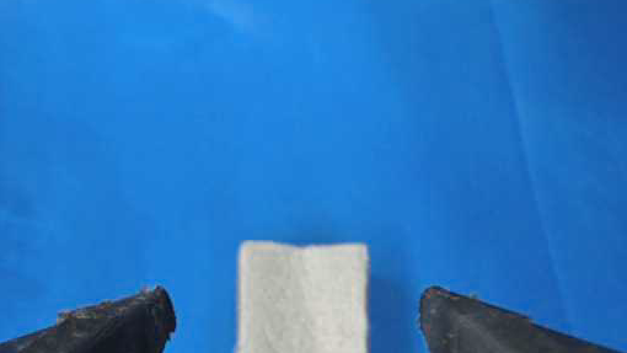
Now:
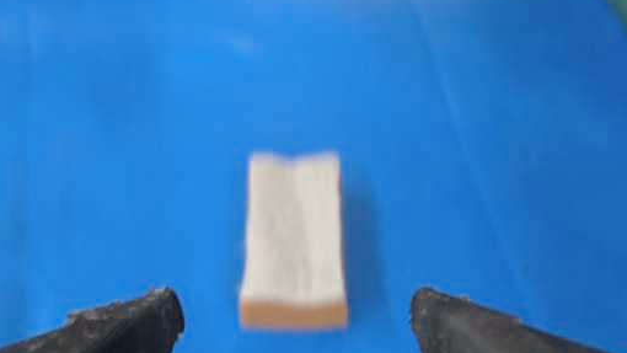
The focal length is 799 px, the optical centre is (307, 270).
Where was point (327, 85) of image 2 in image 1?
[351, 98]
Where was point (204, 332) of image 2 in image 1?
out of view
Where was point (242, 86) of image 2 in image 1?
[234, 96]
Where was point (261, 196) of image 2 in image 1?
[255, 308]
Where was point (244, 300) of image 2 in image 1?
out of view
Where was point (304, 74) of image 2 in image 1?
[319, 77]
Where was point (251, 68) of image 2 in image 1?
[246, 65]
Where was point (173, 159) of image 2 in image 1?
[137, 219]
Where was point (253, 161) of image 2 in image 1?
[246, 248]
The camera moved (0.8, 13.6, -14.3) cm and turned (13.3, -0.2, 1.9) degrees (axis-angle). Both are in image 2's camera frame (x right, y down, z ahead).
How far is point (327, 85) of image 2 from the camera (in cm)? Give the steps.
In image 1: (351, 98)
Lens distortion: small
Without the rotation = (351, 98) rotated by (-13.3, 0.2, -1.9) degrees = (350, 285)
Disparity in y = 285 − 85 = 200 px
Pixels from centre = 285 − 270 = 15 px
Depth = (focal length × move down − pixels from centre × move ahead) / disparity = (799 × 13.6 − 15 × (-14.3)) / 200 = (10866.4 − (-214.5)) / 200 = 11080.9 / 200 = 55.4 cm
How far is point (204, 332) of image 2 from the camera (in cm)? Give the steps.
In image 1: out of view, so can't triangulate
Depth by eye ≈ 43.0 cm
